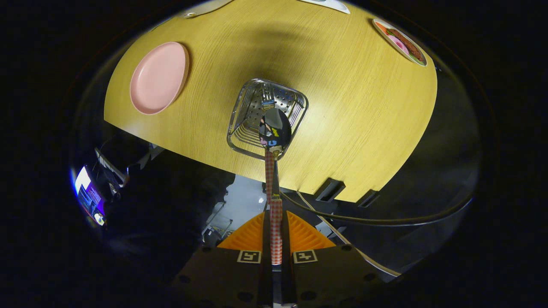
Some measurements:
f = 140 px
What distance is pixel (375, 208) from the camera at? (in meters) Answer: The camera is 0.428 meters from pixel (375, 208).
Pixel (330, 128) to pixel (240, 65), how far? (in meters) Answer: Around 0.213 meters.
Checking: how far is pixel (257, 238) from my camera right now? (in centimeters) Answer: Maybe 8.8 centimeters.
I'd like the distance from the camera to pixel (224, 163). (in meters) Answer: Approximately 0.311 meters.
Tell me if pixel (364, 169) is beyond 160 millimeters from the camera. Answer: Yep
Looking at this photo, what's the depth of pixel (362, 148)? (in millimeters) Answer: It's 271 millimeters away.
